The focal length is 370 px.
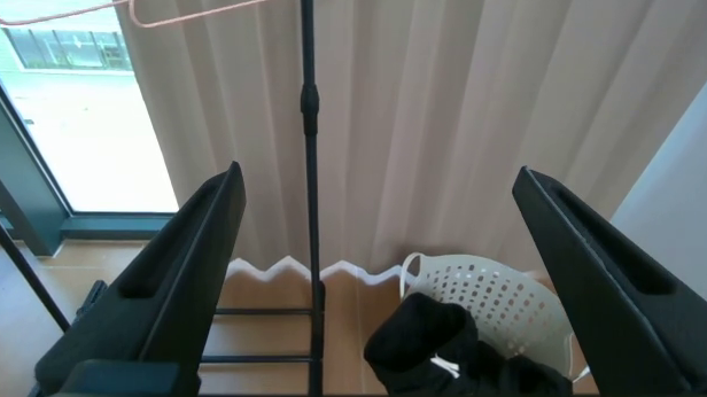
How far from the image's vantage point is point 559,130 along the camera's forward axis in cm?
102.5

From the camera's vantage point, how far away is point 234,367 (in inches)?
44.85

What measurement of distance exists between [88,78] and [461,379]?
1296 millimetres

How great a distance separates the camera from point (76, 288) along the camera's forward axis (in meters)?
1.315

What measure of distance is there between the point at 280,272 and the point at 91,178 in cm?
76.0

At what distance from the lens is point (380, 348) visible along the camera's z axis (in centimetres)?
85.8

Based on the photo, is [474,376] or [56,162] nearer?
[474,376]

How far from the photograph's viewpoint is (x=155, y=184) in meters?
1.357

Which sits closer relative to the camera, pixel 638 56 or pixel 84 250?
pixel 638 56

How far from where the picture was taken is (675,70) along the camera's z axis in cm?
91.6

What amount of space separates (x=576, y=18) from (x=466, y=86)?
0.891ft

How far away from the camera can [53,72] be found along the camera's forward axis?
3.568 ft

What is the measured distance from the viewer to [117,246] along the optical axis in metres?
1.461

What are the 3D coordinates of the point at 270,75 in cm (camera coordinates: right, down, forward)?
(-20.4, -30.5, 92.0)

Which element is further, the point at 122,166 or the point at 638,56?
the point at 122,166

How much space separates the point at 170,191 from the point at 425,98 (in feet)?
3.238

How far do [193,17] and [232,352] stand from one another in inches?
37.46

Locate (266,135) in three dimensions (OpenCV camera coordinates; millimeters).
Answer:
(-238, -174, 1035)

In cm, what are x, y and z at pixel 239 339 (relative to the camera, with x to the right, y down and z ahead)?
(-36.8, 45.4, 121.1)

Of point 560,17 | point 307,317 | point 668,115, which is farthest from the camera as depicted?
point 307,317

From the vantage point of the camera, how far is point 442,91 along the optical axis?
942 millimetres

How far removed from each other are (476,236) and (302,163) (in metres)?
0.660

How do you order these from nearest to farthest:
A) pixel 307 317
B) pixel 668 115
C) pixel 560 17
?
pixel 560 17 → pixel 668 115 → pixel 307 317
